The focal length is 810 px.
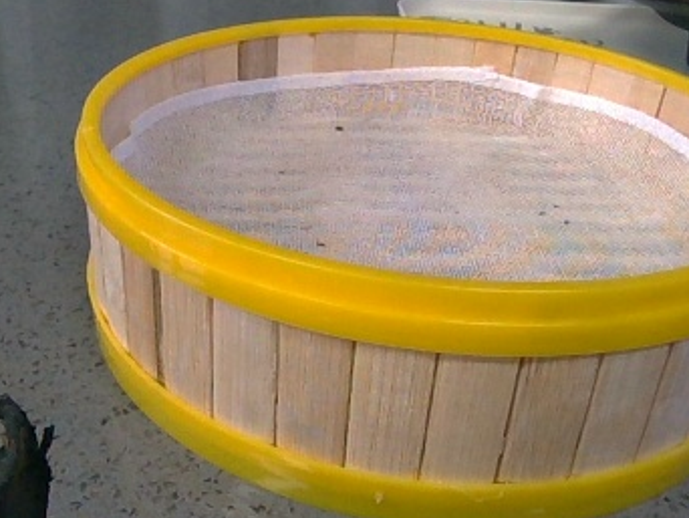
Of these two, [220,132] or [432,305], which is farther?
[220,132]

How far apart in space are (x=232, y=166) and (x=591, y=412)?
0.16 metres

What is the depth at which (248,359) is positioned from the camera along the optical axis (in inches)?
7.09

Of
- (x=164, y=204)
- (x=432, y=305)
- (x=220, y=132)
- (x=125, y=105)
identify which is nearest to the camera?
(x=432, y=305)

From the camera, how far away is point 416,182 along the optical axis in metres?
0.30

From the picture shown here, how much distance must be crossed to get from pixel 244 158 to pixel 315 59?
0.07m

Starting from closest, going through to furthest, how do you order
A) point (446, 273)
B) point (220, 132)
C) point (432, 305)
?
point (432, 305), point (446, 273), point (220, 132)

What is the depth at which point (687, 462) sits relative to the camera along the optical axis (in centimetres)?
20.7

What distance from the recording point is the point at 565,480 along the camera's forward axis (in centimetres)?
18.8

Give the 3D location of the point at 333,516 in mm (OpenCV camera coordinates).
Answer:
(-3, 63, 193)

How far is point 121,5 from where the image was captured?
0.64m

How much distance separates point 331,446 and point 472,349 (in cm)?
4.3

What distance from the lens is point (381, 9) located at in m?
0.67

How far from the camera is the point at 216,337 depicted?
182 mm

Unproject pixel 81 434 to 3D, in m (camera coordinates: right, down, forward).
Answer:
(-0.070, 0.047, 0.209)

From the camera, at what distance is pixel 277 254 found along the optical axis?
16.9cm

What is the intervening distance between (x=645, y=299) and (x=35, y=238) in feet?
0.72

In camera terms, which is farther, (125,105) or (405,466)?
(125,105)

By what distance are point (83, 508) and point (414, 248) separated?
12.3 centimetres

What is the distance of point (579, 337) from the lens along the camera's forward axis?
0.17 meters

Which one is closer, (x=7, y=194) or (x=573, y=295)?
(x=573, y=295)

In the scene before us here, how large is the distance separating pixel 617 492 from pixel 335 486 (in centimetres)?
6.8

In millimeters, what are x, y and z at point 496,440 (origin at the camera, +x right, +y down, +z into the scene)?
(33, 40, 178)
